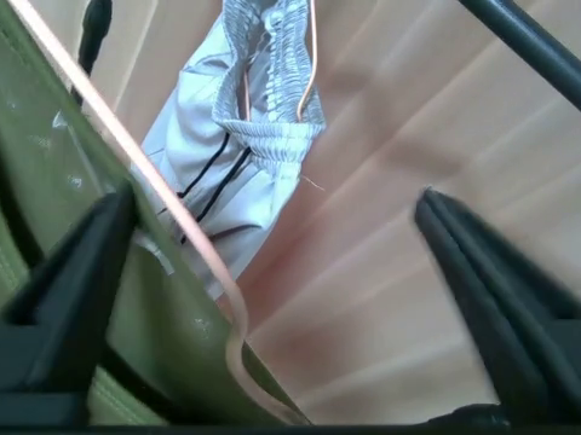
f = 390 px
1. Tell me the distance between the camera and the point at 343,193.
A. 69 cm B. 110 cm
A
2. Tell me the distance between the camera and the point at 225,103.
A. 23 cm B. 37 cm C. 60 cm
B
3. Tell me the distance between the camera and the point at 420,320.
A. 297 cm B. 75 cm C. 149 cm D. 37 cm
B
